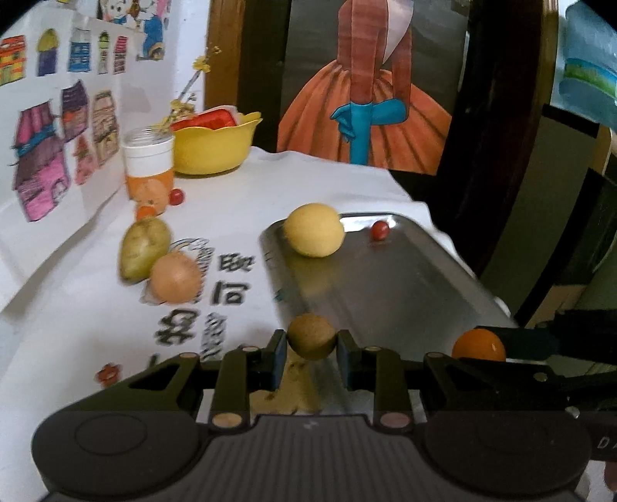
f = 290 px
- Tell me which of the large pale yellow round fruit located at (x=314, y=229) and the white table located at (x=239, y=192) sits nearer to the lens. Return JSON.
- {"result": "large pale yellow round fruit"}
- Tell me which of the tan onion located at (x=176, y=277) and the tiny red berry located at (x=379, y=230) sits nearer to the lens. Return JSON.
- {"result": "tan onion"}
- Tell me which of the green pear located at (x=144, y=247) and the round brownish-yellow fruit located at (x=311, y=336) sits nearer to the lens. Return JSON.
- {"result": "round brownish-yellow fruit"}
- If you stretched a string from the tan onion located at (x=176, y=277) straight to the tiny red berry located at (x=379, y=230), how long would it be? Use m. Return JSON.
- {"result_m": 0.24}
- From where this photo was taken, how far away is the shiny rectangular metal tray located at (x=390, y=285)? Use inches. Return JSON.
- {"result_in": 11}
